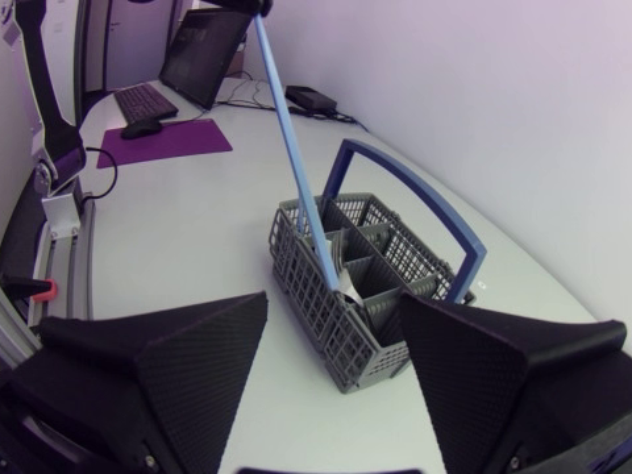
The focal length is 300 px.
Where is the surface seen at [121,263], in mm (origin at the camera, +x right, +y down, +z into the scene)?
(-288, 43, 375)

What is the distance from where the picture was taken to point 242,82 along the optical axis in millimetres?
1353

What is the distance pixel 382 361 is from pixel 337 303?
7.0 centimetres

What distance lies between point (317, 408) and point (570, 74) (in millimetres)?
825

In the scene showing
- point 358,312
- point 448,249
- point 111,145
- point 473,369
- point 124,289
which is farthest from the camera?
point 111,145

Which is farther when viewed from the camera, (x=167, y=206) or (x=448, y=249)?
(x=448, y=249)

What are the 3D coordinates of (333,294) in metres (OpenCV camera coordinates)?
(0.016, 0.053, 0.274)

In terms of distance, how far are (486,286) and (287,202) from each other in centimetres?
40.8

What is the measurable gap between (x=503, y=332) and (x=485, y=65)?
33.42 inches

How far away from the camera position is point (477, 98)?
2.204ft

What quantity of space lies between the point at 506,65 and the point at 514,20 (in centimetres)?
13.8

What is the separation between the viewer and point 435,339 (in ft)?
0.267

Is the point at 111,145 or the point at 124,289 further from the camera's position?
the point at 111,145

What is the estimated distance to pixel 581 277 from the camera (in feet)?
1.691

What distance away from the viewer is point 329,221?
0.405m

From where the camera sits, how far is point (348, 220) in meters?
0.371

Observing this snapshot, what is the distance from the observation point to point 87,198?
15.13 inches

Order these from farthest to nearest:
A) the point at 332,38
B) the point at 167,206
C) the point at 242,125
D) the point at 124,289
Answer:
the point at 332,38
the point at 242,125
the point at 167,206
the point at 124,289

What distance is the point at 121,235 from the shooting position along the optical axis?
16.45 inches

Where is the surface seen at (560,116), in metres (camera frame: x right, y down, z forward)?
(0.573, -0.280, 0.488)

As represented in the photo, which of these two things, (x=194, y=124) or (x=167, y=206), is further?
(x=194, y=124)

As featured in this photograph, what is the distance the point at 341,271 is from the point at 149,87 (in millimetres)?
1210

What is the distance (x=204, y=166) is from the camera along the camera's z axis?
631 mm
